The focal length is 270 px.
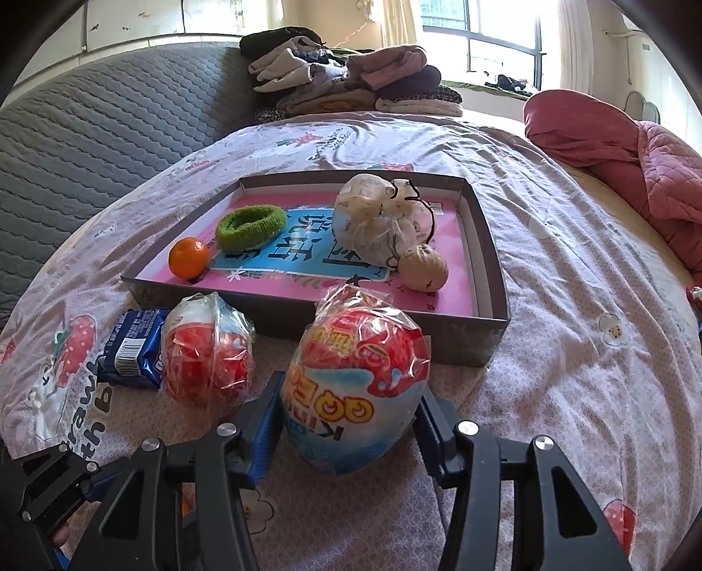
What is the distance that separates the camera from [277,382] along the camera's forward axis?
0.10 meters

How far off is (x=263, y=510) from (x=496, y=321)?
0.14 m

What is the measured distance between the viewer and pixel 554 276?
180 millimetres

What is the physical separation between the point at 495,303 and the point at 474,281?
4.1cm

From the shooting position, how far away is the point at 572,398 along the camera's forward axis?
0.11m

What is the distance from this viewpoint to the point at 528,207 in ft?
0.86

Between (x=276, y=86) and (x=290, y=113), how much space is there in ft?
0.56

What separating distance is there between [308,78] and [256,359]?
1.28 m

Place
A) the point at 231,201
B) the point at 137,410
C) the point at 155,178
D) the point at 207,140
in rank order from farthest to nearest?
the point at 207,140 → the point at 155,178 → the point at 231,201 → the point at 137,410

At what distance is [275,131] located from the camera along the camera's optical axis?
654 mm

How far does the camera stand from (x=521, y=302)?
16.4cm

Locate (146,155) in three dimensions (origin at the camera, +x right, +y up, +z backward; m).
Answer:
(-0.664, 0.498, -0.591)

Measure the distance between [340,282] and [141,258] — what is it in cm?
20.0

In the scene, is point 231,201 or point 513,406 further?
point 231,201

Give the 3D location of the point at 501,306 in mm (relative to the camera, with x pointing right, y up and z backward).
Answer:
(82, 1, -128)

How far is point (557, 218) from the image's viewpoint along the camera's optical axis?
0.825 ft

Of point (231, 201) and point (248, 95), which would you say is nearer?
point (231, 201)

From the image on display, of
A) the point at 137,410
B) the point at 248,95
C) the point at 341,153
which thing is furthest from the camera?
the point at 248,95

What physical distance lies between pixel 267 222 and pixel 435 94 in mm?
1143

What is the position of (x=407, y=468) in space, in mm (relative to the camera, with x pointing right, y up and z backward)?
(26, -71, -102)

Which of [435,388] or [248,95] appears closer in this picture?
[435,388]

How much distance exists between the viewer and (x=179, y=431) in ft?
0.38

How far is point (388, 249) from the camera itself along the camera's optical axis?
0.19m
